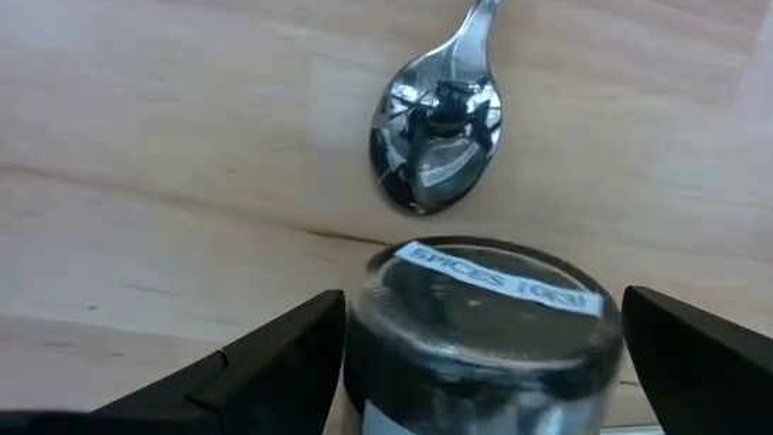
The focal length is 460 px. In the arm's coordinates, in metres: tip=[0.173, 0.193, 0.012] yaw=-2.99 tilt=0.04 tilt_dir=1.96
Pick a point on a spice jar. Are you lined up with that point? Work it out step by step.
Spice jar: pixel (482, 366)
Going straight down, the gripper lands at: (486, 269)
Error right in the image ≈ -0.006 m
Error up in the image ≈ 0.011 m (as if seen from straight overhead; perspective puts the point's pixel below the landing spot)
Image right, in the arm's axes = (cos(yaw), sin(yaw)) = (cos(-2.99), sin(-2.99)) = (-0.989, -0.151)
Image up, in the arm's axes = (-sin(yaw), cos(yaw)) = (0.151, -0.989)
Move = error right × image right + error up × image up = -0.006 × (-0.989, -0.151) + 0.011 × (0.151, -0.989) = (0.008, -0.010) m
Goal = tip + move = (0.173, 0.193) + (0.008, -0.010) = (0.181, 0.183) m
Length of the move = √(0.008² + (-0.010)²) = 0.013 m
Lined up (within 0.02 m)? 0.013 < 0.02, so yes
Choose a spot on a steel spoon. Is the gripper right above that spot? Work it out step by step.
Steel spoon: pixel (431, 132)
Going straight down, the gripper lands at: (486, 269)
Error right in the image ≈ -0.015 m
Error up in the image ≈ 0.040 m
Image right, in the arm's axes = (cos(yaw), sin(yaw)) = (cos(-2.99), sin(-2.99)) = (-0.989, -0.151)
Image up, in the arm's axes = (-sin(yaw), cos(yaw)) = (0.151, -0.989)
Move = error right × image right + error up × image up = -0.015 × (-0.989, -0.151) + 0.040 × (0.151, -0.989) = (0.021, -0.037) m
Goal = tip + move = (0.173, 0.193) + (0.021, -0.037) = (0.194, 0.156) m
Length of the move = √(0.021² + (-0.037)²) = 0.043 m
Lined up (within 0.02 m)? 0.043 ≥ 0.02, so no
